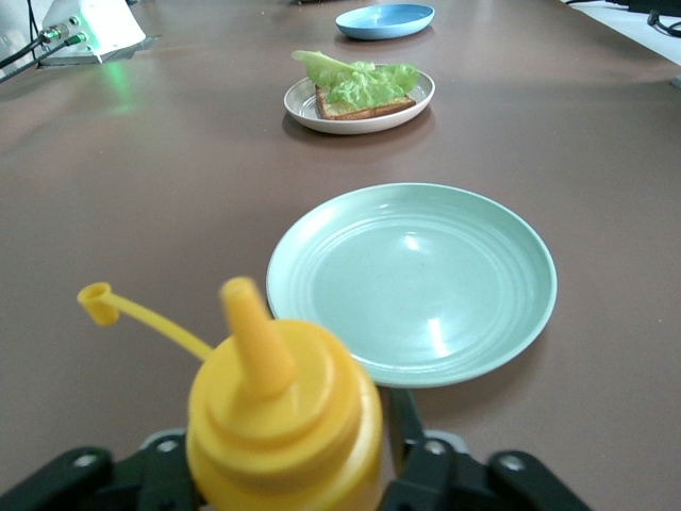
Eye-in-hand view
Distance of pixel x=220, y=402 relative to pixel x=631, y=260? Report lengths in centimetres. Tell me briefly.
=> Roughly 33.1 centimetres.
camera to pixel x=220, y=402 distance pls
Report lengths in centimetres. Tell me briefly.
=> 8.7 centimetres or so.
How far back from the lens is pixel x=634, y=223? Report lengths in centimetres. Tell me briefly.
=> 33.8 centimetres, roughly.
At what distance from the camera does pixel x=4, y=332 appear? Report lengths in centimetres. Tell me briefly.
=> It's about 31.9 centimetres away.
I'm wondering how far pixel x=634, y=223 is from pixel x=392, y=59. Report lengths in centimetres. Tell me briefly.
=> I'd say 50.9 centimetres.
